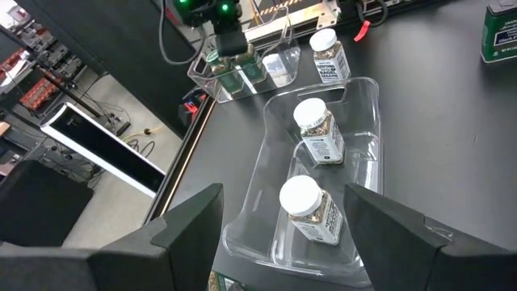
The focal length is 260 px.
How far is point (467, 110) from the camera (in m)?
0.366
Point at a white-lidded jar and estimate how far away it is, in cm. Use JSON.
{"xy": [308, 203], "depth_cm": 27.5}
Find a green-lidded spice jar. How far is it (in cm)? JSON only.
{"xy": [230, 80], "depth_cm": 61.9}
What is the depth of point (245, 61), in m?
0.590
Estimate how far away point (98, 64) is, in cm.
147.8
